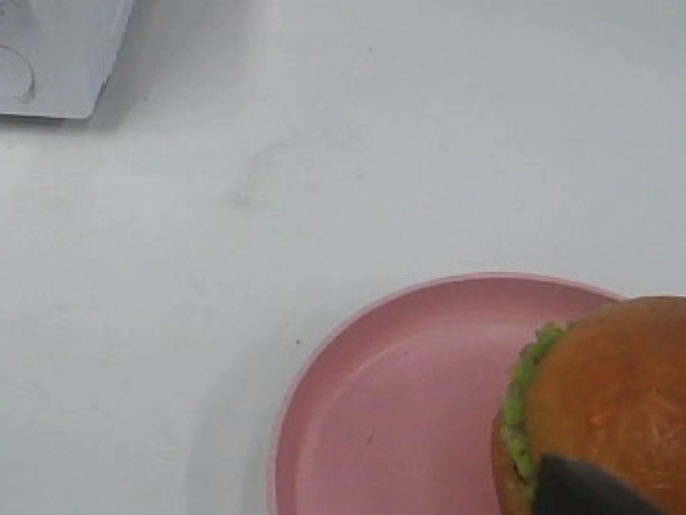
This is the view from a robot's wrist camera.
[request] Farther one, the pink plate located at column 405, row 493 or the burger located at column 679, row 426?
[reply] the pink plate
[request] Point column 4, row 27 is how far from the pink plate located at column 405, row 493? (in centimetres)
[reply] 30.1 cm
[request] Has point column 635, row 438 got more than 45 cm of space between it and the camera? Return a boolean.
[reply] false
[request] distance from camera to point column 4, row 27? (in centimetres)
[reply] 47.1 cm
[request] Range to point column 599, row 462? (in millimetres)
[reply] 310 mm
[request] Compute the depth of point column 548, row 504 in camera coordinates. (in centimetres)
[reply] 11.5 cm
